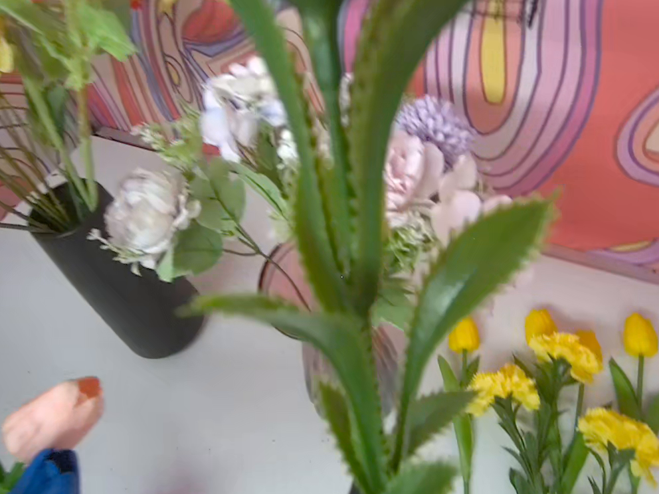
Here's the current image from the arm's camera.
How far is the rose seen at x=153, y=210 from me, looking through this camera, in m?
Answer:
0.291 metres.
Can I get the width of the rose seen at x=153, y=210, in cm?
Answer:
4.9 centimetres.
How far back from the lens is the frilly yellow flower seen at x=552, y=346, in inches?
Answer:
18.4 inches.
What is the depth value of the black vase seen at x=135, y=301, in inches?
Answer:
19.1 inches.
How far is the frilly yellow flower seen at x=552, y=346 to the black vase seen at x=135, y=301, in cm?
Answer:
44.8 centimetres.
